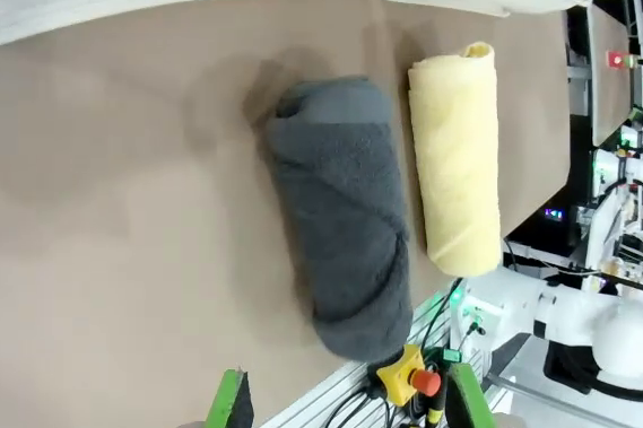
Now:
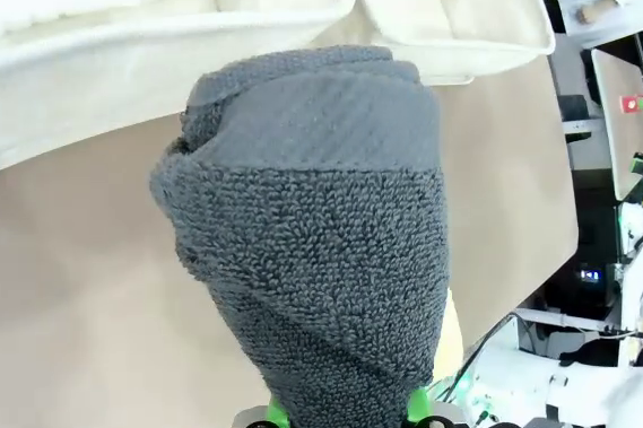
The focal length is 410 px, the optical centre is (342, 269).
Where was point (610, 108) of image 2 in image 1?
[597, 61]
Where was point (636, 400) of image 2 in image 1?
[619, 323]
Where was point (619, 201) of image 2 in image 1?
[595, 147]
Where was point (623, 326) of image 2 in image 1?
[587, 265]
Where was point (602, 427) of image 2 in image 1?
[589, 348]
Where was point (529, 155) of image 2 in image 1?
[542, 90]
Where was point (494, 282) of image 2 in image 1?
[508, 199]
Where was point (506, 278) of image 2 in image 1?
[517, 197]
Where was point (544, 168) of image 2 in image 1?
[551, 104]
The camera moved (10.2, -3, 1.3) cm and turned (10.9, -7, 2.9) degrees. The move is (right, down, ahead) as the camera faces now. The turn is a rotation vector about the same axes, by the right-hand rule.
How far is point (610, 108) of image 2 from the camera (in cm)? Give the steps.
Same point in image 1: (597, 61)
Lens distortion: too large to triangulate
Depth ≈ 124.4 cm
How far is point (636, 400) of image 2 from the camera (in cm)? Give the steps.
Same point in image 1: (619, 323)
Lens distortion: too large to triangulate
Depth ≈ 49.2 cm
